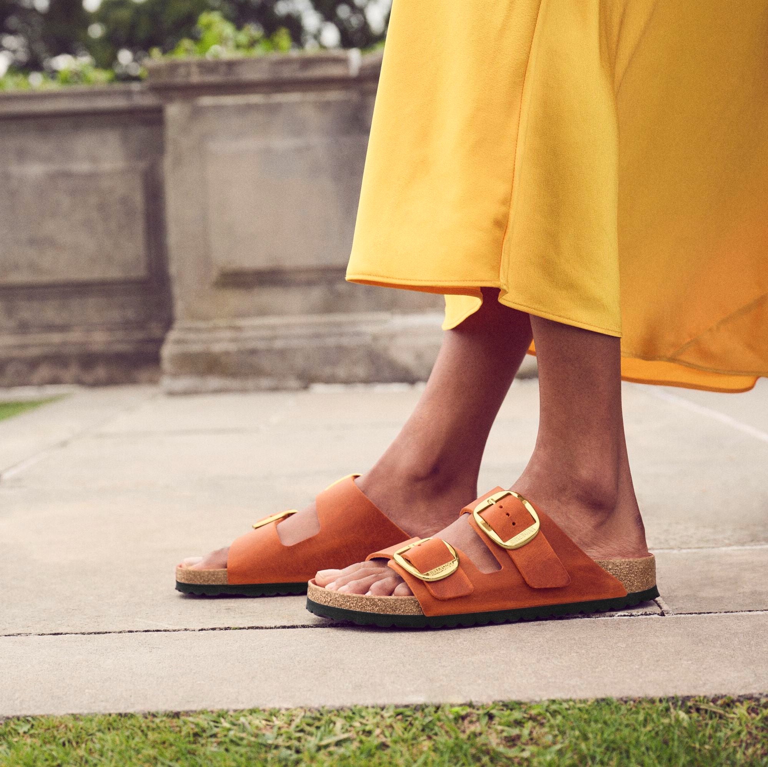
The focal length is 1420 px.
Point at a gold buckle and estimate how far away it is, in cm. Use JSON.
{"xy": [494, 534], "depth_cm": 105.2}
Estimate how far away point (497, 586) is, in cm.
104.5
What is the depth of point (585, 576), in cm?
105.7
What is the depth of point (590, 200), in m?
1.053
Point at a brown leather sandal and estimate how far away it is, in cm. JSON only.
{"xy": [497, 592], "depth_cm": 104.5}
